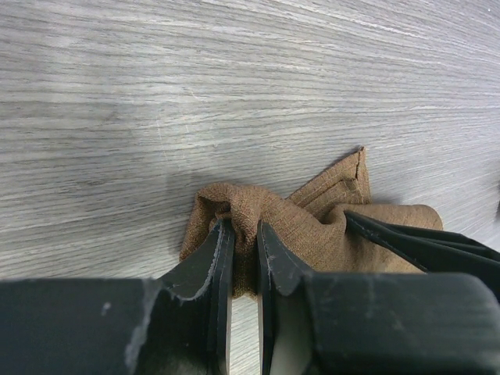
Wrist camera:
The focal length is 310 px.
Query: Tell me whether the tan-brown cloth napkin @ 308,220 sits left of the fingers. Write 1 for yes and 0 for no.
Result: 0
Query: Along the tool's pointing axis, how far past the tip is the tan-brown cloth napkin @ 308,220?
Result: Around 16 mm to go.
